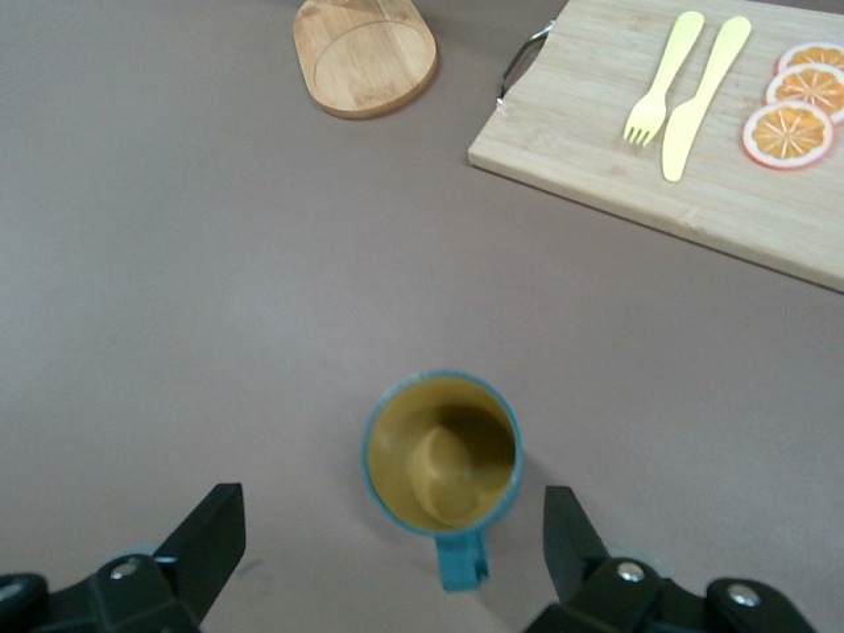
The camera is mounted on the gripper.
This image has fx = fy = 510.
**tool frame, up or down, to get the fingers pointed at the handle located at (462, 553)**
Down.

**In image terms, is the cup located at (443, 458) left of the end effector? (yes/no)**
No.

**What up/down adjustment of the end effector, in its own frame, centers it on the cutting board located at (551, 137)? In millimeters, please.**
192 mm up.

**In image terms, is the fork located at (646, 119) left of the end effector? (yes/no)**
No.

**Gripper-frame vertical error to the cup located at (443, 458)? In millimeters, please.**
47 mm down.

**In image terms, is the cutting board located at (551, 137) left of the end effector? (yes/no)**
No.

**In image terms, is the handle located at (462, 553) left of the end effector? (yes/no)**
No.

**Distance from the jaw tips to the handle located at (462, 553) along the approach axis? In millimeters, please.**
~77 mm.

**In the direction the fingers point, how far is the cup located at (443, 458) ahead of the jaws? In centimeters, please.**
~18.2 cm.

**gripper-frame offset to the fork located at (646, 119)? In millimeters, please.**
186 mm right, 202 mm up, 261 mm forward.

